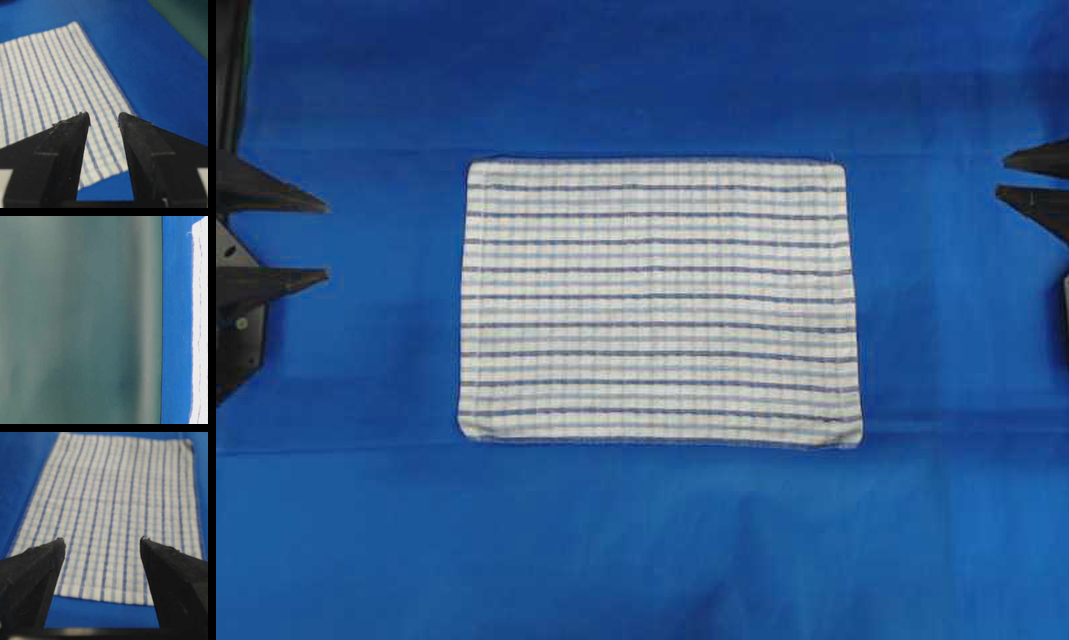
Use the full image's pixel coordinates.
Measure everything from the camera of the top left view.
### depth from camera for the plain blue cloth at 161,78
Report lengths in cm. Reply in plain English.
I'd estimate 47.9 cm.

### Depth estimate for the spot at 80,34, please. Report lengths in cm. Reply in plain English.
That's 57.8 cm.

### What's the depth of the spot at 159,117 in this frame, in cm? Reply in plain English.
42.0 cm or so.

